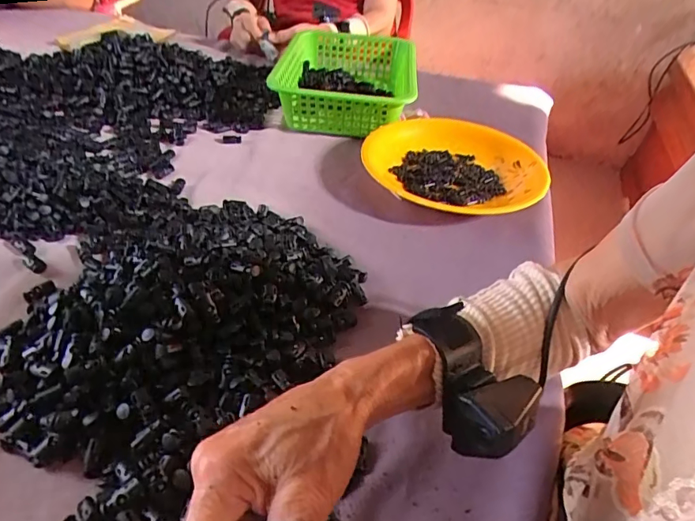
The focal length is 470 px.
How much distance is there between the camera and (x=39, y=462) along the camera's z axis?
1.088ft

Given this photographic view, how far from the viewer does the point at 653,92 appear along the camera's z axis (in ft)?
4.93

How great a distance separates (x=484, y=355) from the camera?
303 mm

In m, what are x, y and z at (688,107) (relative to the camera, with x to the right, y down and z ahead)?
(0.992, -0.445, 1.380)

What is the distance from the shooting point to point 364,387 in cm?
24.4

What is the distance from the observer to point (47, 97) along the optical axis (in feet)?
2.46

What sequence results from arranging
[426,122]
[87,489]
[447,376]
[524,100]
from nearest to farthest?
[447,376] < [87,489] < [426,122] < [524,100]

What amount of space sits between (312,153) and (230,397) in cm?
43.4

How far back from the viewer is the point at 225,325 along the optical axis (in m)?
0.41

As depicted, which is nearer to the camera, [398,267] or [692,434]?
[692,434]

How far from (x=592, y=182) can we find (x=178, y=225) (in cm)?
173.3

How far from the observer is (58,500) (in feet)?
1.05

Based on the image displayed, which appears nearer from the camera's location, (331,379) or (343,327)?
(331,379)

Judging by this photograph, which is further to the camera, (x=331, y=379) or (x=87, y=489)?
(x=87, y=489)

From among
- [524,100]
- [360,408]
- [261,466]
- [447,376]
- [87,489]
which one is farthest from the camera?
[524,100]

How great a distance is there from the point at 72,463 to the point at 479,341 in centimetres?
29.8

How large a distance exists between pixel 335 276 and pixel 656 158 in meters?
1.57

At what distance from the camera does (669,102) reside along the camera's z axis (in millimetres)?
1430

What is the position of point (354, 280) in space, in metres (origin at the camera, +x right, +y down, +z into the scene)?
(0.007, 0.021, 0.483)

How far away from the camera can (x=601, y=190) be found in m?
1.81

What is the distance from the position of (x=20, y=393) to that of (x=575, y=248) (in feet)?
6.09

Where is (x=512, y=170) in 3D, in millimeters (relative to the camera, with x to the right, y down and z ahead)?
(236, -129, 680)

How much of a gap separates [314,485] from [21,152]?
643mm
